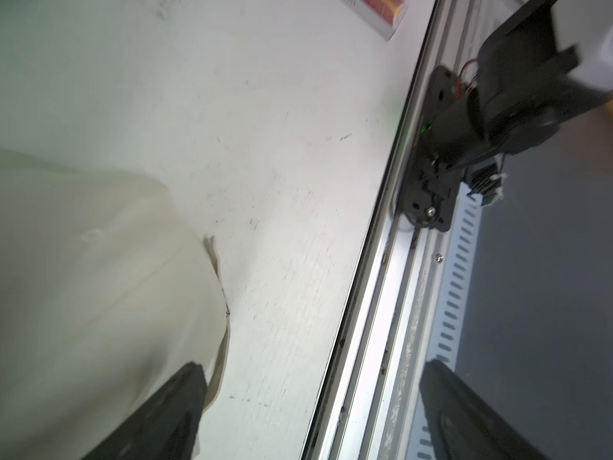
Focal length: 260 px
Prompt: I'd like the distance from the camera to the spot at pixel x=587, y=199.
A: 21.9cm
B: 39.1cm
Response: B

Prompt: I want to know how far the spot at pixel x=223, y=212 is from the camera.
A: 13.6cm
B: 23.3cm
C: 7.9cm
D: 39.9cm
Response: B

Prompt: Okay, how far behind the spot at pixel x=117, y=133 does the spot at pixel x=401, y=354 sit?
A: 0.5cm
B: 4.6cm
C: 1.1cm
D: 2.3cm
Response: B

Prompt: Has the spot at pixel x=167, y=441 got more than 3cm of space between it and the camera?
A: No
B: Yes
Response: B

Prompt: need distance the spot at pixel x=401, y=354 to the spot at pixel x=223, y=212
A: 13.4cm
B: 22.0cm
C: 36.1cm
Response: B

